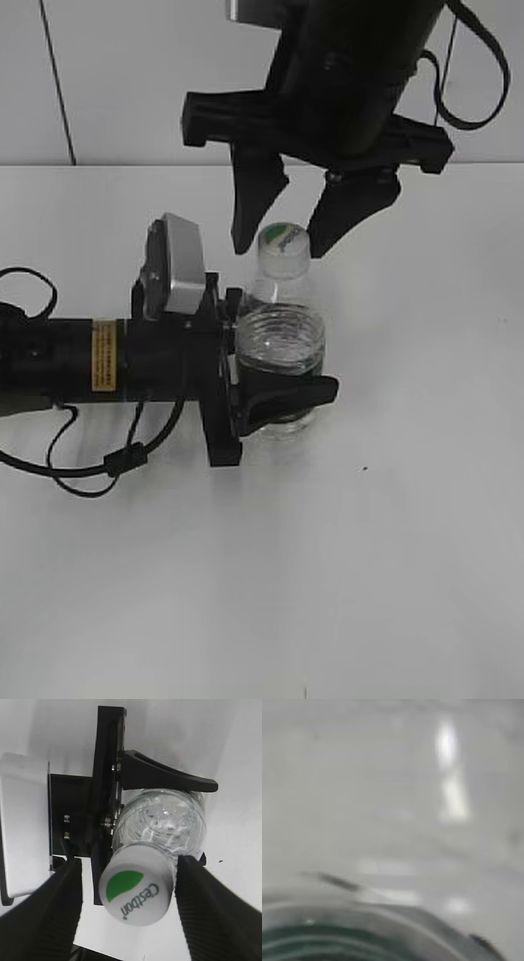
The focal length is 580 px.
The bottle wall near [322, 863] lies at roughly 28.9 cm from the camera.
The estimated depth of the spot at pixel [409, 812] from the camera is 35.0 cm.
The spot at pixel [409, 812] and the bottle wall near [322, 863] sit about 8.0 cm from each other.
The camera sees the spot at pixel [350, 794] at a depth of 36.2 cm.
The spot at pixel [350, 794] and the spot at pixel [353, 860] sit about 7.8 cm from each other.
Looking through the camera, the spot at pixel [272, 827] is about 31.7 cm away.
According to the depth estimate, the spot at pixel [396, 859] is 30.0 cm from the camera.
